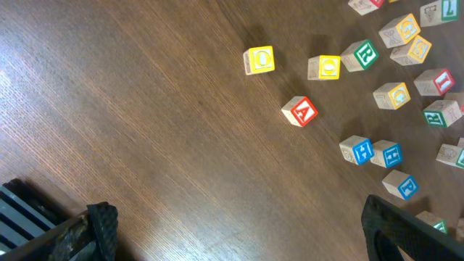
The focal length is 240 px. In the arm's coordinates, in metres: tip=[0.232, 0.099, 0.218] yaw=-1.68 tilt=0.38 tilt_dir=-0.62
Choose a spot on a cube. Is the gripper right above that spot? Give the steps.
Cube: at (392, 96)
Going straight down, the gripper lands at: (198, 134)
Gap right in the image ≈ 0.275 m
Gap up in the image ≈ 0.053 m
Image right, in the arm's axes = (cos(yaw), sin(yaw)) = (cos(-1.68), sin(-1.68)) = (-0.109, -0.994)
Image up, in the arm's axes = (-sin(yaw), cos(yaw)) = (0.994, -0.109)
Move = gap right · image right + gap up · image up = 0.275 · (-0.109, -0.994) + 0.053 · (0.994, -0.109) = (0.023, -0.279) m
Target = tip + move = (0.232, 0.099) + (0.023, -0.279) = (0.255, -0.180) m
Distance to move = √(0.023² + (-0.279)²) = 0.280 m
Lined up (within 0.02 m)? 0.280 ≥ 0.02, so no
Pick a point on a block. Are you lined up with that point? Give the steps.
Block: at (299, 109)
Going straight down, the gripper lands at: (198, 134)
Gap right in the image ≈ 0.130 m
Gap up in the image ≈ 0.034 m
Image right, in the arm's axes = (cos(yaw), sin(yaw)) = (cos(-1.68), sin(-1.68)) = (-0.109, -0.994)
Image up, in the arm's axes = (-sin(yaw), cos(yaw)) = (0.994, -0.109)
Move = gap right · image right + gap up · image up = 0.130 · (-0.109, -0.994) + 0.034 · (0.994, -0.109) = (0.020, -0.133) m
Target = tip + move = (0.232, 0.099) + (0.020, -0.133) = (0.252, -0.034) m
Distance to move = √(0.020² + (-0.133)²) = 0.134 m
Lined up (within 0.02 m)? 0.134 ≥ 0.02, so no
